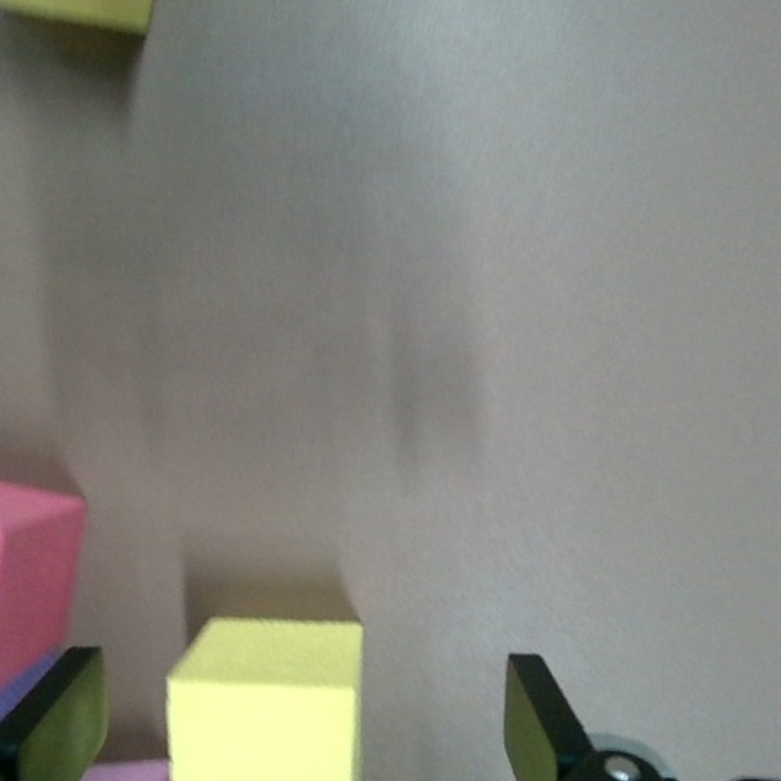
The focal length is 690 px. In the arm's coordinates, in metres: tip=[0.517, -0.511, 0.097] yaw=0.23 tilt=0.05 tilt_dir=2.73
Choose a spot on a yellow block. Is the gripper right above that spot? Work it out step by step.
Yellow block: at (263, 691)
Going straight down, the gripper lands at: (335, 573)
Offset right in the image: about -0.016 m
Offset up in the image: about -0.016 m
Image right, in the arm's axes = (cos(yaw), sin(yaw)) = (cos(0.23), sin(0.23)) = (0.974, 0.228)
Image up, in the arm's axes = (-sin(yaw), cos(yaw)) = (-0.228, 0.974)
Move = offset right * image right + offset up * image up = -0.016 * (0.974, 0.228) + (-0.016) * (-0.228, 0.974) = (-0.012, -0.019) m
Target = tip + move = (0.517, -0.511) + (-0.012, -0.019) = (0.505, -0.530) m
Distance to move = sqrt((-0.012)^2 + (-0.019)^2) = 0.022 m
Lined up (within 0.02 m)? 0.022 >= 0.02, so no
